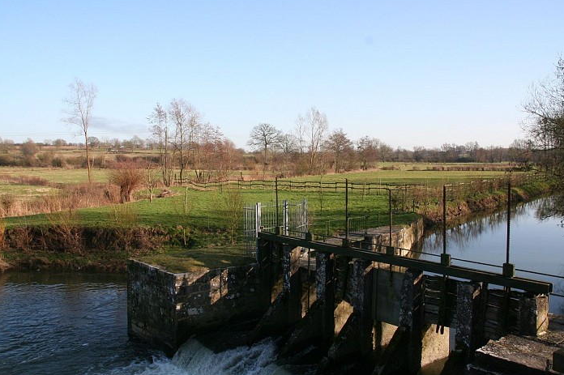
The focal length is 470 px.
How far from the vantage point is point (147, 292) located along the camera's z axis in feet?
42.5

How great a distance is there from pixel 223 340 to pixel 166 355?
5.35 feet

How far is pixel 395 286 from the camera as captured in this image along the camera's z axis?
1064 centimetres

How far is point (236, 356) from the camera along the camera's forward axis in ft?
37.5

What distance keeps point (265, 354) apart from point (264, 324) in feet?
2.88

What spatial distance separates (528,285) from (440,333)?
98.7 inches

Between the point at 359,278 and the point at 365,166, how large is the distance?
70328mm

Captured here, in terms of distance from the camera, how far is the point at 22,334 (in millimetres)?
13711

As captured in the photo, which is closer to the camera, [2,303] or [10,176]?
[2,303]

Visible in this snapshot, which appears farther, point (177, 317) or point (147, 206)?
point (147, 206)

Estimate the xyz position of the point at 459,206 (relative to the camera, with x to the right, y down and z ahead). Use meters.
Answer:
(13.18, 1.45, 34.88)

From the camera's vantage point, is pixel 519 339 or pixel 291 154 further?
pixel 291 154

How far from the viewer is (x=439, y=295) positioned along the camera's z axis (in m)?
9.61

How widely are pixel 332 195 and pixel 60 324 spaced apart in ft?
87.9

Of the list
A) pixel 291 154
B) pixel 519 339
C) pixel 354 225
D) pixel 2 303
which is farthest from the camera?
pixel 291 154

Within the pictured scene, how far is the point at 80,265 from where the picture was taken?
21.8 meters

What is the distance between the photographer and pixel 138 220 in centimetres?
2582

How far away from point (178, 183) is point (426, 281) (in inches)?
1634

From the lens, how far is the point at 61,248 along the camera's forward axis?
76.7 ft

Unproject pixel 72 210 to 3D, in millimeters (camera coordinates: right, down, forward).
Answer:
(-11181, 1255, 24672)

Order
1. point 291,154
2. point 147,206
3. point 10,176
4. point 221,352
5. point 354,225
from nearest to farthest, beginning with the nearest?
point 221,352 → point 354,225 → point 147,206 → point 10,176 → point 291,154

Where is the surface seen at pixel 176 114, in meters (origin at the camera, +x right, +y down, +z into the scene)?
(-11.62, -8.01, 51.01)

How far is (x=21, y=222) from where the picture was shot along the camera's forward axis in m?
25.2
